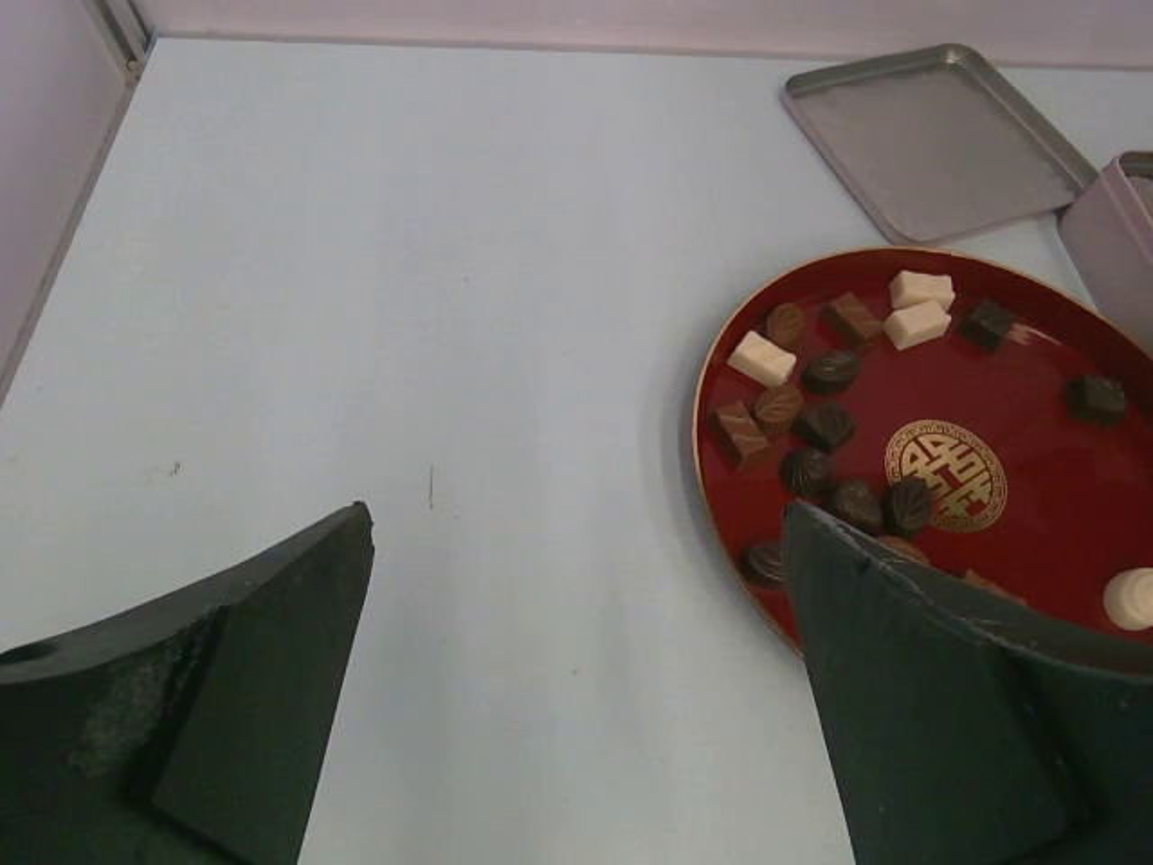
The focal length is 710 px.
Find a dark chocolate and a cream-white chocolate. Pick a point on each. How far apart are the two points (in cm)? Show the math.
Dark chocolate: pixel (822, 424), depth: about 39.7 cm
Cream-white chocolate: pixel (759, 359), depth: about 41.6 cm
Difference in the image plane: about 5.0 cm
Depth difference = 41.6 - 39.7 = 1.9 cm
Distance = sqrt(difference in the image plane^2 + depth difference^2) = sqrt(5.0^2 + 1.9^2) = 5.3 cm
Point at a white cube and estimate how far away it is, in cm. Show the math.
Pixel: (910, 289)
Edges: (890, 289), (953, 292)
Size in pixels = sqrt((953 - 890)^2 + (292 - 289)^2) = 63 px
Real size: about 3.8 cm
Depth = focal length * real size / size in pixels = 710 * 3.8 / 63 = 42.8 cm
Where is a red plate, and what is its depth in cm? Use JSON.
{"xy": [1054, 523], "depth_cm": 39.0}
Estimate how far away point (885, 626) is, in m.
0.099
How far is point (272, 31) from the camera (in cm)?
56.9
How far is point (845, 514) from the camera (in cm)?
37.3
